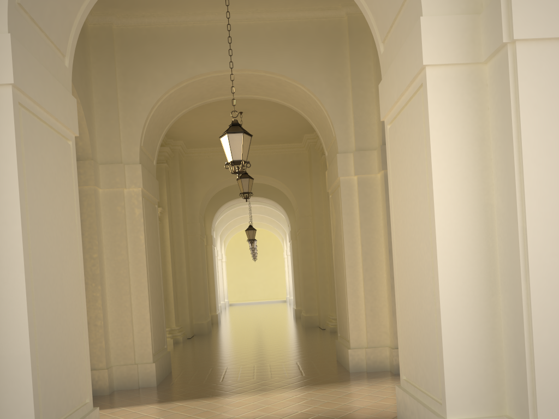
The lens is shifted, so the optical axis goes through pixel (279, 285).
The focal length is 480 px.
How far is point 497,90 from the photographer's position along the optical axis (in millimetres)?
4103

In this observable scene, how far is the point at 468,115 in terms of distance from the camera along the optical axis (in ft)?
14.0

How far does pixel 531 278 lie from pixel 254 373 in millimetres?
6165

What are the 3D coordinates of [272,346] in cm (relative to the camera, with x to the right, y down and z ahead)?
(-20, 164, 1293)

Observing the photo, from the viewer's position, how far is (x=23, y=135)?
13.9 ft

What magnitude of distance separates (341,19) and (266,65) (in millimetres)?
1616

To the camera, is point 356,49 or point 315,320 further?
point 315,320

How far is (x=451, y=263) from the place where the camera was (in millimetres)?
4266

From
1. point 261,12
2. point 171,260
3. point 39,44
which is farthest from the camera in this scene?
point 171,260

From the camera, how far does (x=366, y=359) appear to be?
28.4 feet

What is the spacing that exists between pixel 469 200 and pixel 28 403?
4.25 meters

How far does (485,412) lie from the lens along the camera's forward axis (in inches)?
169

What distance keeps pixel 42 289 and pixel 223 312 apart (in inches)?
985

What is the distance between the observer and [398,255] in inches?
214

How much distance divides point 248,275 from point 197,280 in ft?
87.6

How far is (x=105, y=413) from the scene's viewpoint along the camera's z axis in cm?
692

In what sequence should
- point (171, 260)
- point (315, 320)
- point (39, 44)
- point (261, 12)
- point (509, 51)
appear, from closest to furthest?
point (509, 51)
point (39, 44)
point (261, 12)
point (171, 260)
point (315, 320)

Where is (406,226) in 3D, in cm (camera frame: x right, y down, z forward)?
(135, -63, 508)

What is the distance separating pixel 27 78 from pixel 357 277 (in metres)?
6.05

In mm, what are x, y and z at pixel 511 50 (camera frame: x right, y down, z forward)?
(1893, -1923, 3905)

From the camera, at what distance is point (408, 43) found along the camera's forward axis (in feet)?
14.9

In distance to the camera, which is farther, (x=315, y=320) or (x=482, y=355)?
(x=315, y=320)

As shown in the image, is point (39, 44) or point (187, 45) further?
point (187, 45)
